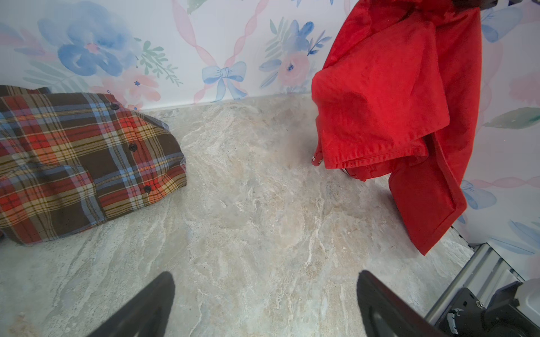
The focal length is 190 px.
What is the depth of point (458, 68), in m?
0.300
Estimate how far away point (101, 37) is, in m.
0.398
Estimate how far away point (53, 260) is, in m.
0.304
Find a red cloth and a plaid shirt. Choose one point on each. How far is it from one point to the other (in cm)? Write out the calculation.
Red cloth: at (396, 86), depth ≈ 30.4 cm
Plaid shirt: at (92, 160), depth ≈ 32.2 cm
Difference across the image ≈ 51.7 cm
Depth difference = 32.2 - 30.4 = 1.8 cm
Distance = √(difference across the image² + depth difference²) = √(51.7² + 1.8²) = 51.7 cm
